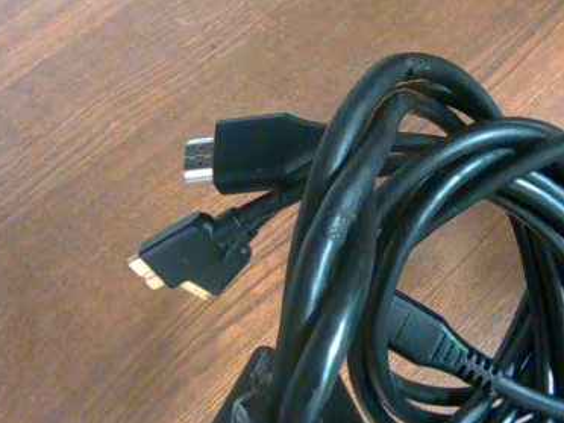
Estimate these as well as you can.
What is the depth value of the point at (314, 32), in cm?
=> 40.5
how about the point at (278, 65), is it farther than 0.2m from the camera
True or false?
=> true
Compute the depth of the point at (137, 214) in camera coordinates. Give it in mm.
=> 351
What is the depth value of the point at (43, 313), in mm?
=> 328
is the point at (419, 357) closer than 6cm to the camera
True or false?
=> false
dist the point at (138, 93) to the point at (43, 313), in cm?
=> 17.7
